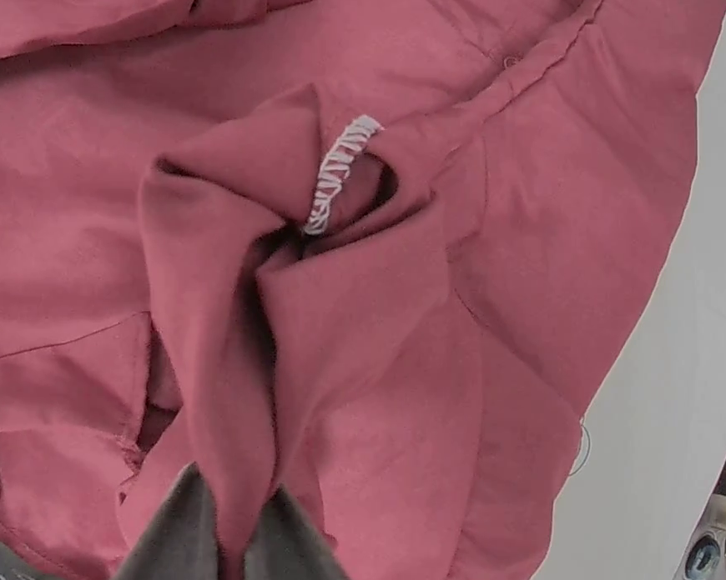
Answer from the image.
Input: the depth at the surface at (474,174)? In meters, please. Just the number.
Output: 0.178
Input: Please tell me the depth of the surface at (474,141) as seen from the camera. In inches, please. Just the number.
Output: 6.9
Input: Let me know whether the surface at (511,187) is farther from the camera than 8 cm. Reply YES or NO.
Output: YES
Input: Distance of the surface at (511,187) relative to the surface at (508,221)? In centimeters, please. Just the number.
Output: 1.5
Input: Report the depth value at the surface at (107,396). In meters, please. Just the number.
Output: 0.130
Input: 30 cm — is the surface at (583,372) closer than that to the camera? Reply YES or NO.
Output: YES
